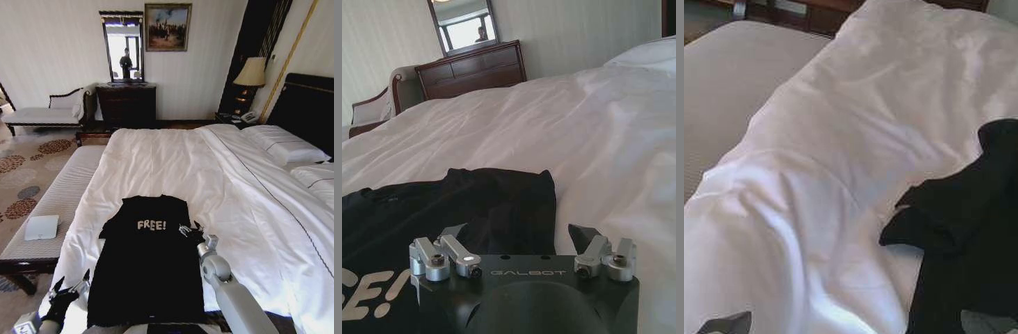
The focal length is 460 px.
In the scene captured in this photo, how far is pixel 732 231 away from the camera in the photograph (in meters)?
0.339

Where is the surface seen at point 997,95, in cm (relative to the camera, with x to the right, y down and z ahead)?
(26.3, -12.7, 86.0)

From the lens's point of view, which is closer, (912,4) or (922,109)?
(922,109)

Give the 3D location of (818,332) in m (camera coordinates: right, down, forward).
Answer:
(-0.025, 0.125, 0.339)

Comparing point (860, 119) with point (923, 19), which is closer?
point (860, 119)

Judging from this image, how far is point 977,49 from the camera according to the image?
1134 millimetres

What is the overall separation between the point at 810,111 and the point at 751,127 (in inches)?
3.00

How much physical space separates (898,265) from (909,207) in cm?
6.6

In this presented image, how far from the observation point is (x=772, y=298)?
0.313 metres

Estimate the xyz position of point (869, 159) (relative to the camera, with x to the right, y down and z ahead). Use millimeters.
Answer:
(21, -7, 525)

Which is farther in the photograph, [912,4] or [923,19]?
[912,4]

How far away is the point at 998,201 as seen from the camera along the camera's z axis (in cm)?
49.4

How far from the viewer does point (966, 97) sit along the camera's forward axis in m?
0.819

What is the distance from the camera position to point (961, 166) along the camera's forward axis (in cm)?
58.9

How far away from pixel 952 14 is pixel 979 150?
1008 millimetres

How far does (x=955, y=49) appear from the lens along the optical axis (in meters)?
1.136

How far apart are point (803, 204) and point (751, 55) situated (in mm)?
1041

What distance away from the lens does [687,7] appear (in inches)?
136.53

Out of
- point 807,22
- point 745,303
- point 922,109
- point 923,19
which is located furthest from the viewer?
point 807,22

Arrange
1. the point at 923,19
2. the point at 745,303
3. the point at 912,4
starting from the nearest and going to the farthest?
the point at 745,303 → the point at 923,19 → the point at 912,4

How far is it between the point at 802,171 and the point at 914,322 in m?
0.168

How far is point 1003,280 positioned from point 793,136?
0.240 m

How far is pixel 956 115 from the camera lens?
73.9 cm
